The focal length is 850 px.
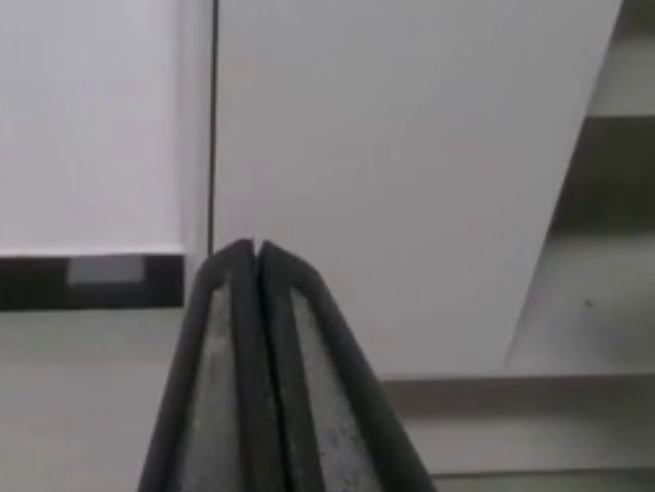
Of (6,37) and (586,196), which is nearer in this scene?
(6,37)

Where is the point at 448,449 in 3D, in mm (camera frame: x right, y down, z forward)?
(104, 180, 766)

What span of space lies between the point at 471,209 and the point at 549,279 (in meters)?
0.227

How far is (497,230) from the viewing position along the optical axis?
592 mm

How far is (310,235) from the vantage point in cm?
56.2

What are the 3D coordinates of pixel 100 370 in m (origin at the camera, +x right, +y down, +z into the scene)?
(-0.218, 0.118, 0.781)

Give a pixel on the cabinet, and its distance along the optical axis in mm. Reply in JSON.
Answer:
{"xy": [450, 63], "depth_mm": 514}

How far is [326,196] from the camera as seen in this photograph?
0.549 metres

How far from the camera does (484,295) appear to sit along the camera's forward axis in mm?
625

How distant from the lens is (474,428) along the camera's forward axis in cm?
78.3

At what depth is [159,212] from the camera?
2.637 feet

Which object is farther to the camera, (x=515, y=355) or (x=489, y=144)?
(x=515, y=355)

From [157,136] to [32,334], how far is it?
9.20 inches

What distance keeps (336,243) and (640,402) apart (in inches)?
15.95

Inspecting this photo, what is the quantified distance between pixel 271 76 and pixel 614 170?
0.497m

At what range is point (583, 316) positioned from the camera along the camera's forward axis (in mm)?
746

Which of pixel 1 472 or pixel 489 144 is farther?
pixel 1 472

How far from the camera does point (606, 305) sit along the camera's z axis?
2.494 ft
